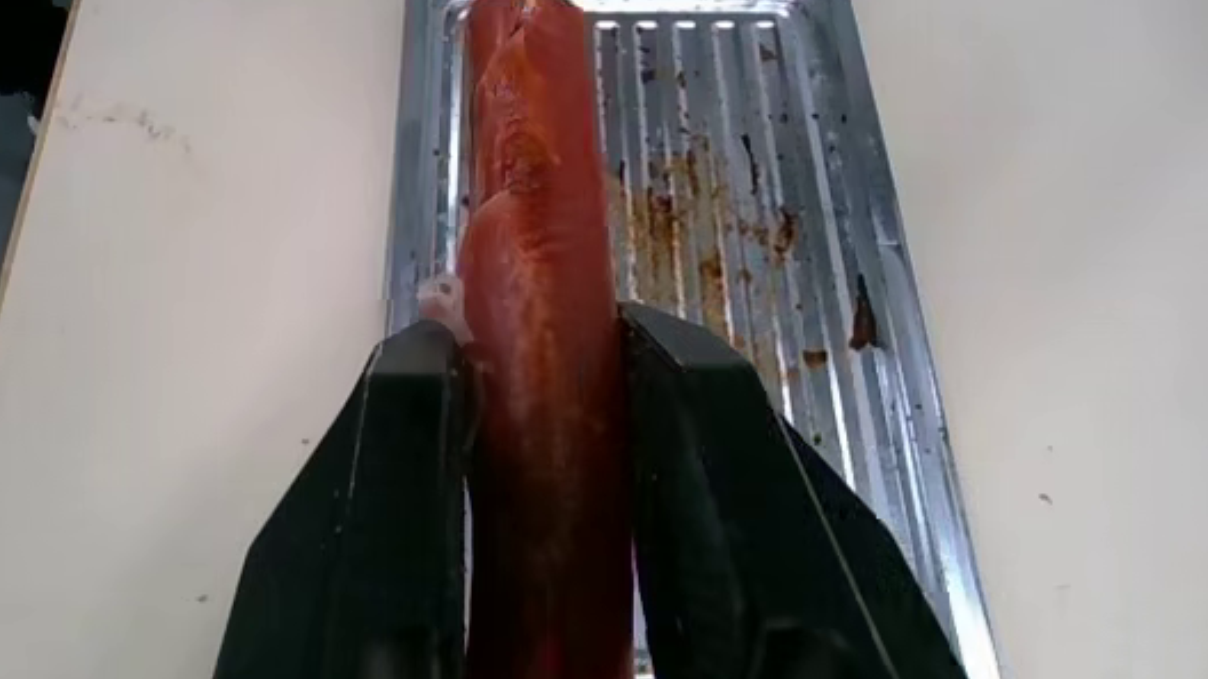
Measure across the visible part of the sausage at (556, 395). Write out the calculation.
Real size ≈ 1.4 cm
Edge pixels: (483, 397), (622, 395)
Size in the image = sqrt((622 - 483)^2 + (397 - 395)^2) = 139 px
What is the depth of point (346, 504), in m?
0.065
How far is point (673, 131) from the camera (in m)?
0.267
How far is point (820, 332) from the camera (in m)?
0.240
